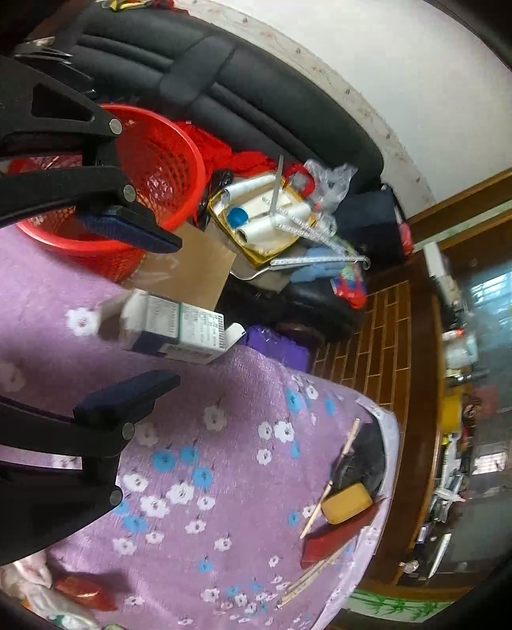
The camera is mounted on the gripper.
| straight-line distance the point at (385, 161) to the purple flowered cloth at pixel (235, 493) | 141 centimetres |
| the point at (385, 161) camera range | 90 centimetres |
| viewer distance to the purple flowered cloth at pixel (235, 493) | 19 centimetres |
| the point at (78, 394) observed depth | 14 centimetres |
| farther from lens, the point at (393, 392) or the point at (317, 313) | the point at (317, 313) |
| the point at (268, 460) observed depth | 22 centimetres |
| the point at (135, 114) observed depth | 19 centimetres |
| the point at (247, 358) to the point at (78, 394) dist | 16 centimetres |
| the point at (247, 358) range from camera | 24 centimetres |
